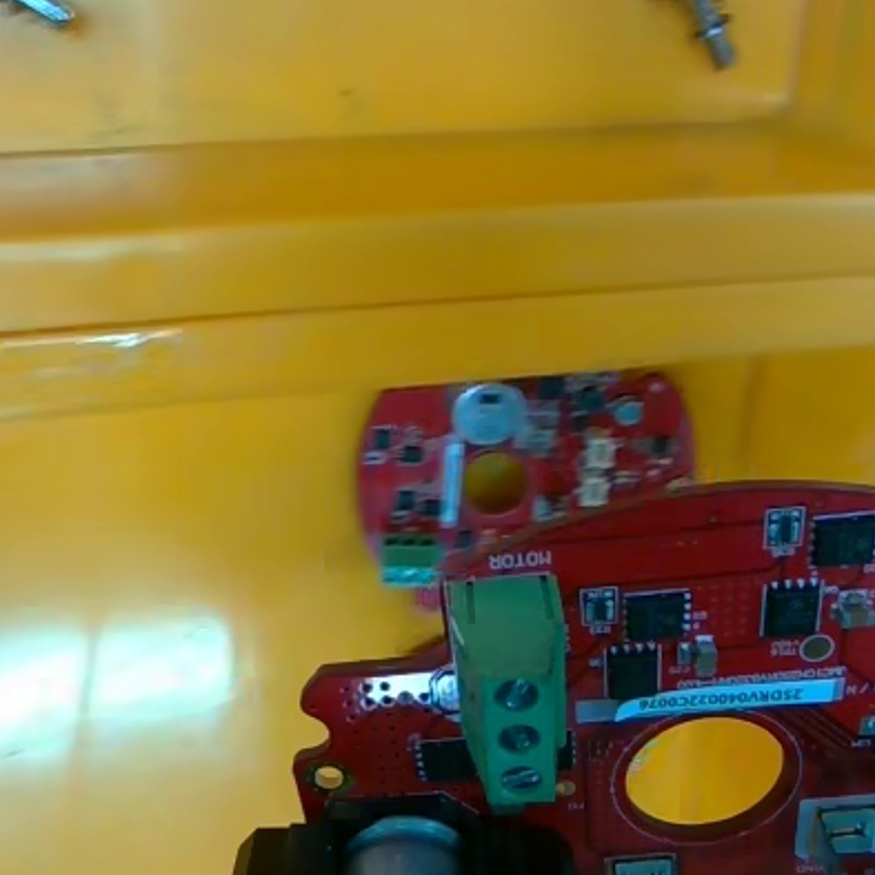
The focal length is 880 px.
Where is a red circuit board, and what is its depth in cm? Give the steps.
Location: (414, 460)
Edge pixels: (358, 479), (692, 450)
Size in the image = √((692 - 358)² + (479 - 450)²) = 335 px
Real size ≈ 9.0 cm
Depth = focal length · real size / size in the image = 880 · 9.0 / 335 = 23.6 cm
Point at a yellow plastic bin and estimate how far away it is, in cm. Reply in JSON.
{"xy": [143, 323], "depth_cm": 14.3}
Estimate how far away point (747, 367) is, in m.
0.24
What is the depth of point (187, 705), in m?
0.26
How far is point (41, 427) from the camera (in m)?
0.21
